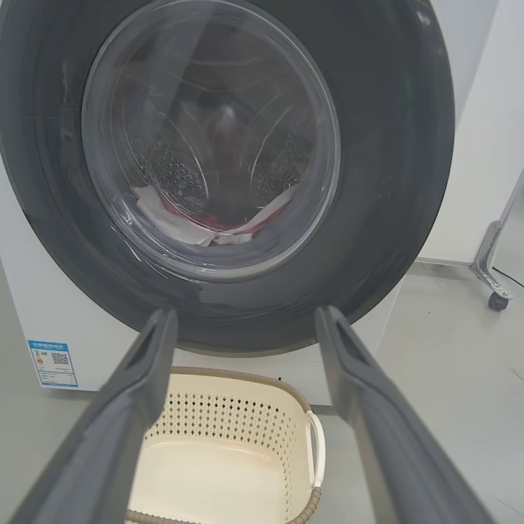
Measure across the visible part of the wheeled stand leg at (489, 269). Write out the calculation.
Physical span ≈ 22.1 cm
Opposite edges: (484, 235), (495, 310)
Span in pixels = √((495 − 484)² + (310 − 235)²) = 76 px
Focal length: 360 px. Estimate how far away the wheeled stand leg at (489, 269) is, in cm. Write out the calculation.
Distance from the camera = focal length × physical span ÷ span in pixels = 360 × 22.1 ÷ 76 = 104.7 cm
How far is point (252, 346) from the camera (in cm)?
39.5
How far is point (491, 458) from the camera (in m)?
0.579
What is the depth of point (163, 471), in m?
0.497
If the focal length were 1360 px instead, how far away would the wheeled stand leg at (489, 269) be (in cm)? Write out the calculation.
Distance from the camera = focal length × physical span ÷ span in pixels = 1360 × 22.1 ÷ 76 = 395.5 cm
